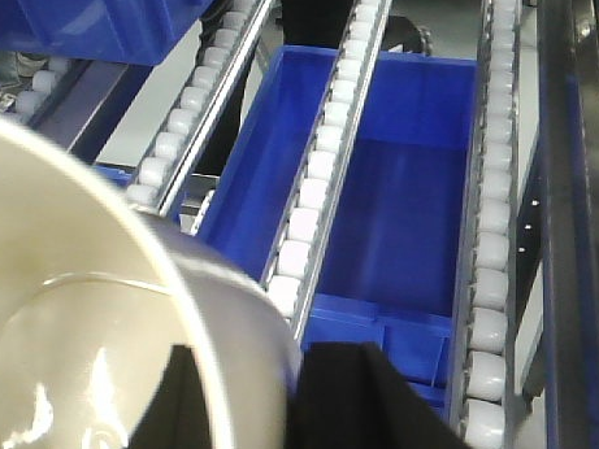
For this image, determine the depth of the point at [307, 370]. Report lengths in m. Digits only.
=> 0.108
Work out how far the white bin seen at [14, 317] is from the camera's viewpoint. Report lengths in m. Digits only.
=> 0.173
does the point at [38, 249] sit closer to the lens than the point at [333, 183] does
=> yes
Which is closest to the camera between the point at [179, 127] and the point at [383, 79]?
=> point at [179, 127]
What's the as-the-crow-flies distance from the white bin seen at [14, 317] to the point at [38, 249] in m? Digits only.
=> 0.027
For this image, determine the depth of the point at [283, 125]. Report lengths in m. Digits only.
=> 1.064
